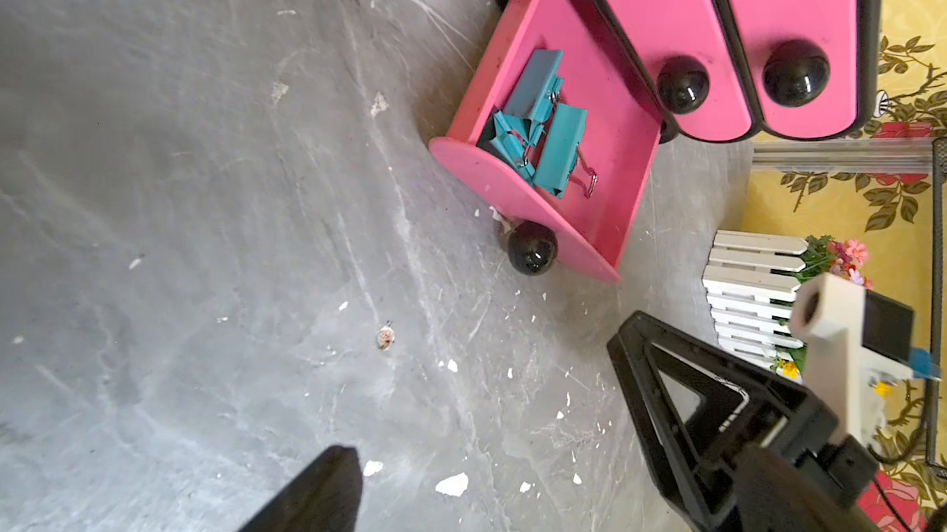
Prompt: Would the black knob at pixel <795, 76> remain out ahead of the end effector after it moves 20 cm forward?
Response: nope

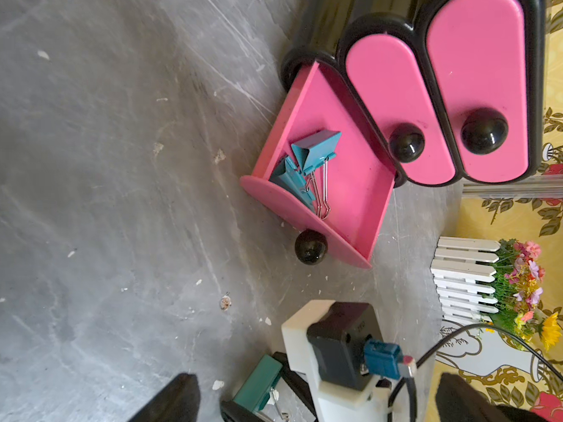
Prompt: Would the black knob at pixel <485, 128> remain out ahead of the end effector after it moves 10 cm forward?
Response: yep

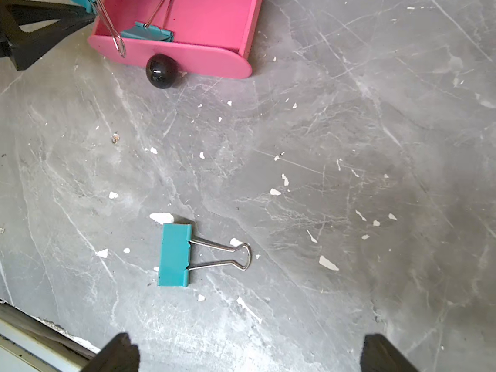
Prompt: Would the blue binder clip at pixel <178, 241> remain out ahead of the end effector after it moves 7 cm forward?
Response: yep

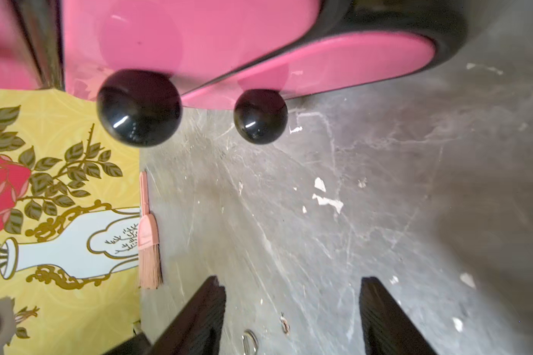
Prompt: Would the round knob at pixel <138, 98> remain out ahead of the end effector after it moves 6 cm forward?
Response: nope

